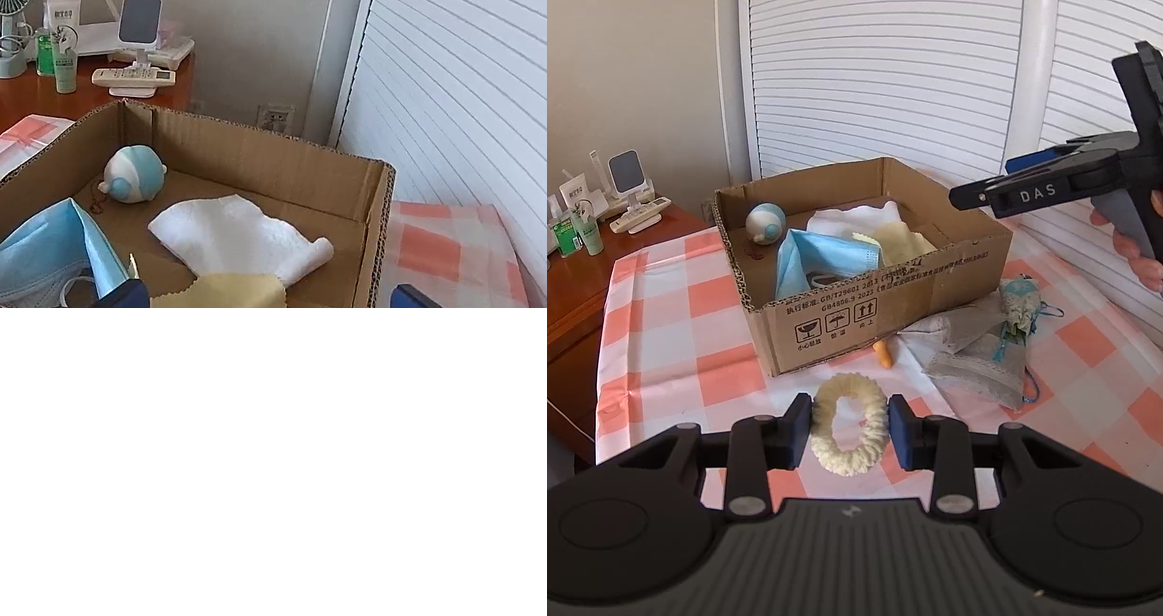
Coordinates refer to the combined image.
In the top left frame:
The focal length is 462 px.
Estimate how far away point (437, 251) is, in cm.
37.9
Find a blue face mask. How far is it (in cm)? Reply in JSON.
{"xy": [41, 260], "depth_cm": 25.2}
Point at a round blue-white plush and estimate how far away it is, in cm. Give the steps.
Position in the image: (135, 174)
Edges: (121, 202), (148, 147)
Size in pixels = √((148 − 121)² + (202 − 147)²) = 61 px
Real size ≈ 4.8 cm
Depth = focal length × real size / size in pixels = 462 × 4.8 / 61 = 36.4 cm
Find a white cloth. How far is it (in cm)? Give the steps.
Position in the image: (244, 235)
Edges: (148, 227), (333, 249)
Size in pixels = √((333 − 148)² + (249 − 227)²) = 186 px
Real size ≈ 13.4 cm
Depth = focal length × real size / size in pixels = 462 × 13.4 / 186 = 33.3 cm
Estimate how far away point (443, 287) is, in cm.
34.7
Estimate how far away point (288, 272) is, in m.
0.299
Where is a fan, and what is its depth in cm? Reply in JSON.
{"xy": [10, 7], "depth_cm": 63.9}
